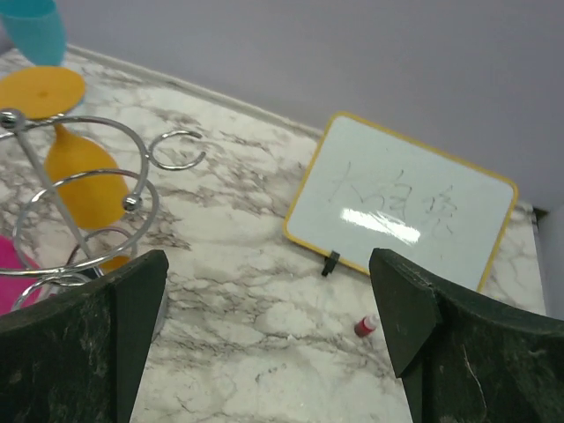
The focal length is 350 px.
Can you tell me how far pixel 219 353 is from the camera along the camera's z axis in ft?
1.41

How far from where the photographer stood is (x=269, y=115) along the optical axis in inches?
28.47

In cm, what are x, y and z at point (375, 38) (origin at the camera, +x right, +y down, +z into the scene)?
(15.1, -28.6, 56.4)

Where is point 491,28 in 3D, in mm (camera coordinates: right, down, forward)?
(305, -271, 503)

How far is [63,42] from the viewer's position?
56.5 cm

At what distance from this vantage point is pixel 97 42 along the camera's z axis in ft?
2.45

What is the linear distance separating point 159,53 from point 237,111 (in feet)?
0.67

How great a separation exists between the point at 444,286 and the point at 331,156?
0.44 metres

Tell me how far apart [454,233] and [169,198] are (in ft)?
1.44

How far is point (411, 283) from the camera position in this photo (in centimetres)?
10.4

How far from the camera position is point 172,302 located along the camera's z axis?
458mm

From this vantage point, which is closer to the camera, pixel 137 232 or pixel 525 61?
pixel 137 232

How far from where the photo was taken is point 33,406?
69 millimetres

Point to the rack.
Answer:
(58, 194)

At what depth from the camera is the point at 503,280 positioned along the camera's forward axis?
569 millimetres

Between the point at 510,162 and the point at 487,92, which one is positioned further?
the point at 510,162

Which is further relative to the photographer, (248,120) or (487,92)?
(248,120)

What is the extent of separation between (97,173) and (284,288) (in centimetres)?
28.5

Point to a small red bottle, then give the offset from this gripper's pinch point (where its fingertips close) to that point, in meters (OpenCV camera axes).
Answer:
(366,325), offset (0.114, 0.127, 0.299)
